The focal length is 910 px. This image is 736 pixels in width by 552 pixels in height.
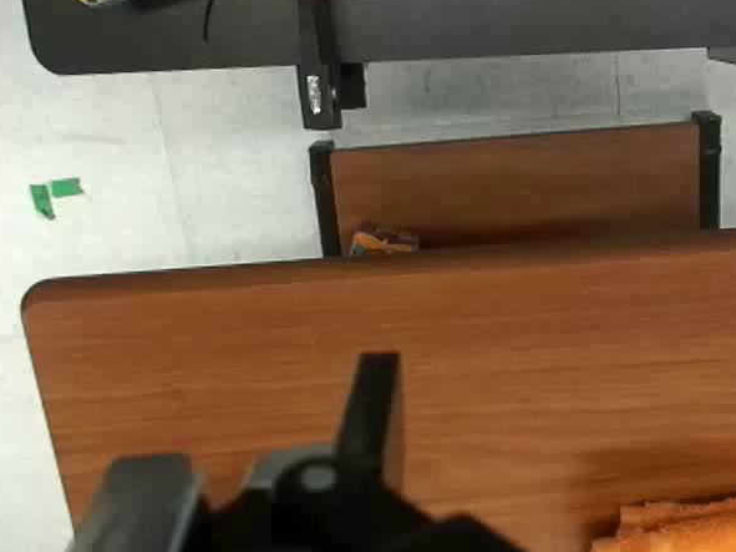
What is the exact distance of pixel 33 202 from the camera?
131.1 cm

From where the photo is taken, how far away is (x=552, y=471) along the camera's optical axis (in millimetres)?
518

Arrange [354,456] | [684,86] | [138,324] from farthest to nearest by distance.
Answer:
[684,86] → [138,324] → [354,456]

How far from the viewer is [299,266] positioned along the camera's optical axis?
51.3 centimetres

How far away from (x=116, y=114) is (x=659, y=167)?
2.324ft

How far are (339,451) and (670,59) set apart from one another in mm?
1124

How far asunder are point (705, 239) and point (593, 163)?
2.190ft

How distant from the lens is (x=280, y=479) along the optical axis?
0.382 feet

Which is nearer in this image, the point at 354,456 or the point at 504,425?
the point at 354,456

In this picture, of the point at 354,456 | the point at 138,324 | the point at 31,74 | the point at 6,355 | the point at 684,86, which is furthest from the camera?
the point at 6,355

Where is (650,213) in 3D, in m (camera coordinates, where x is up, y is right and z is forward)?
(0.080, 0.360, 1.128)

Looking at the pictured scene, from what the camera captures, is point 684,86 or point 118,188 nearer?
point 684,86

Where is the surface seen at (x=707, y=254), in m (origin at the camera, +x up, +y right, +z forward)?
(0.011, 0.180, 0.467)

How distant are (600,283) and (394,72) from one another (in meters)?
0.764

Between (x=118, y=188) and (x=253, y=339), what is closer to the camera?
(x=253, y=339)

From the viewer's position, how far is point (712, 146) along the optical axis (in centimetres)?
110.3

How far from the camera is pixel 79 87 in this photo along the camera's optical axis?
1.252 metres

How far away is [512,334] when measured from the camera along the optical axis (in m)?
0.494

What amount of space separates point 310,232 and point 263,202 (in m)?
0.074

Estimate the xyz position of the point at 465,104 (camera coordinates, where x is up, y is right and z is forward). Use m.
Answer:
(0.224, 0.128, 1.187)

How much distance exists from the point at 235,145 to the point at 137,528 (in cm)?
116.9

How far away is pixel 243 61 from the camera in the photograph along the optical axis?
518mm

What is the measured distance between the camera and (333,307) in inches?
19.83
